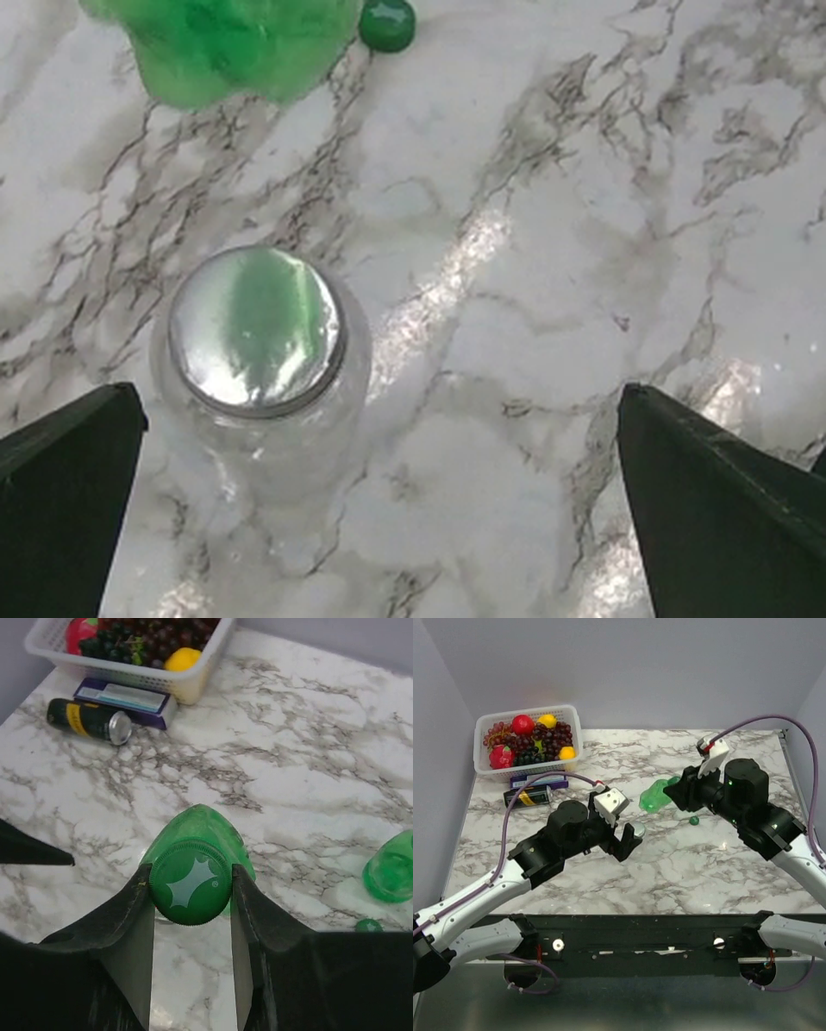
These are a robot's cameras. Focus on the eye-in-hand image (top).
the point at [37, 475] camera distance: 0.112 meters
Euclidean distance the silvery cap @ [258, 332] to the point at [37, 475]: 0.141 meters
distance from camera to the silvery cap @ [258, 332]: 0.253 meters
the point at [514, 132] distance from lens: 0.439 meters
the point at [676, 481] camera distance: 0.118 meters
